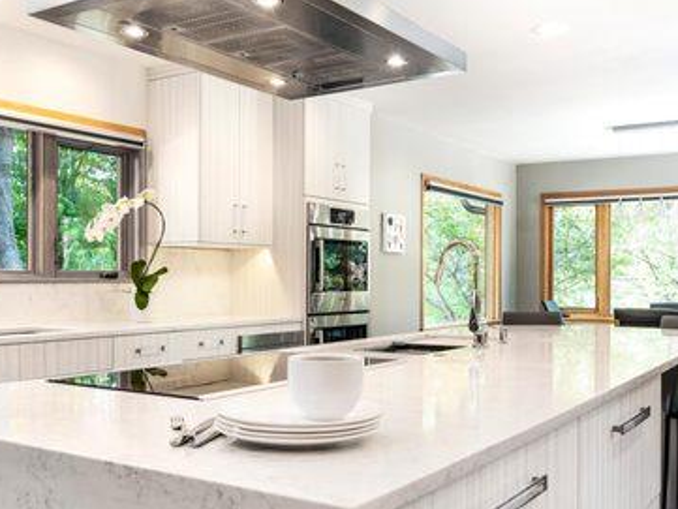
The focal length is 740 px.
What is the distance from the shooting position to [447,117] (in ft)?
20.1

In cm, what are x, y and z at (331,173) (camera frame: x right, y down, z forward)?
(-5, -54, 507)

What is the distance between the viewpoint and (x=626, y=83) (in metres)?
4.91

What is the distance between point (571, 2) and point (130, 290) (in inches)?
111

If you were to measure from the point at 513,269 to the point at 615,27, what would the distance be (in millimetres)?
4884

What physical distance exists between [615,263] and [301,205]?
4580mm

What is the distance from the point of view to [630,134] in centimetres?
661

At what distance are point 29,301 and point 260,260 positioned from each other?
1.56 m

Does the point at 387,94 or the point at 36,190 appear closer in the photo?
the point at 36,190

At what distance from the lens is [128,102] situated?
450cm

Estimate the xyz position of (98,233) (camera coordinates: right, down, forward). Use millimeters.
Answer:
(-1210, -102, 3787)

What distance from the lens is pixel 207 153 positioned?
4.47m

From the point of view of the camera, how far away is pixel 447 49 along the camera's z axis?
2.25 meters

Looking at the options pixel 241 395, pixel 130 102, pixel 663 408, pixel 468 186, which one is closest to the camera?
pixel 241 395

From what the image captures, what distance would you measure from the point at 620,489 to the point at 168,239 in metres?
3.22

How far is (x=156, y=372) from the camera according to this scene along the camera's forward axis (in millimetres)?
1928

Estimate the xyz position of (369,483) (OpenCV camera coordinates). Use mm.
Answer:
(36, 273, 874)

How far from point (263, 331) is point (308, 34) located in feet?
9.16

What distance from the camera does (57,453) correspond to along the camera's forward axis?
1062 millimetres

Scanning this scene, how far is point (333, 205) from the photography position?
199 inches

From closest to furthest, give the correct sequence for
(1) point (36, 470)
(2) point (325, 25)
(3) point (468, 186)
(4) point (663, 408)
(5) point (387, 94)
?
(1) point (36, 470)
(2) point (325, 25)
(4) point (663, 408)
(5) point (387, 94)
(3) point (468, 186)

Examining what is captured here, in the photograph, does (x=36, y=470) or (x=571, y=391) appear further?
(x=571, y=391)

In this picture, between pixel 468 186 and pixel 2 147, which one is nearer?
pixel 2 147
